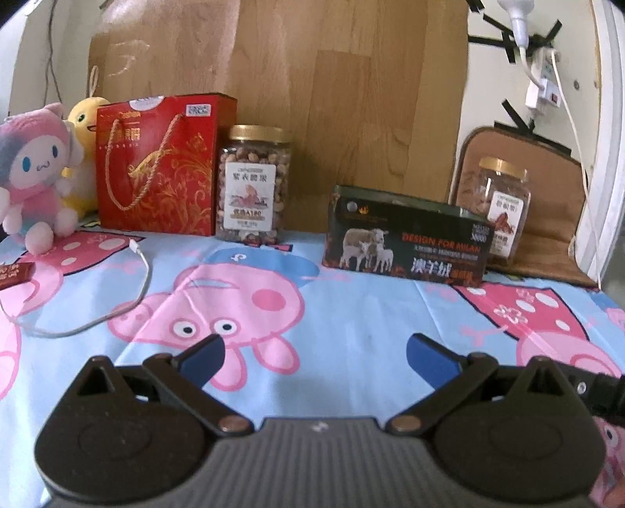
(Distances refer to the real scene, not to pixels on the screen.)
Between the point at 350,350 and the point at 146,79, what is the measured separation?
0.555 m

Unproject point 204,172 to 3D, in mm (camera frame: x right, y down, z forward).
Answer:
(-148, -122, 336)

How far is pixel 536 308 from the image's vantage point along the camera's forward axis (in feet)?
0.916

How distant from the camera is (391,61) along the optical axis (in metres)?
0.374

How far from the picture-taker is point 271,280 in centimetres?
27.5

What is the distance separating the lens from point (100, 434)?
0.140 feet

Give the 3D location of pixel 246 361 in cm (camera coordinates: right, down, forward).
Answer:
(-4.7, 6.0, 17.5)

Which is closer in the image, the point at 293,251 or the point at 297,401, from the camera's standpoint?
the point at 297,401

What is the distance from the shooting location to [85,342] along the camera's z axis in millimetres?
151

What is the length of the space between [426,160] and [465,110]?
0.123 metres

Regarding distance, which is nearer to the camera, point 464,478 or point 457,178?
point 464,478

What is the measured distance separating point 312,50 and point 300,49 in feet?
0.067

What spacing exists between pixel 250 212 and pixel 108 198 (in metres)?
0.228

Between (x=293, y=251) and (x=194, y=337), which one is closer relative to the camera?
(x=194, y=337)

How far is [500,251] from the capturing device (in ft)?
1.277

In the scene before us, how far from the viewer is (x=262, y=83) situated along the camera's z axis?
39.8cm

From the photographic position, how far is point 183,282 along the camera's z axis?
248mm

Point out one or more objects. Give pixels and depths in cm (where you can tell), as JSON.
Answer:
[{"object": "wooden board", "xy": [293, 78], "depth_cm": 39.5}, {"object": "pink plush", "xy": [35, 184]}, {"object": "brown cushion", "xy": [547, 203], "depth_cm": 44.7}, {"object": "yellow plush", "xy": [84, 117]}, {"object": "white cable", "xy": [116, 313]}, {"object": "cartoon-pig cloth", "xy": [352, 313], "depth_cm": 24.2}]
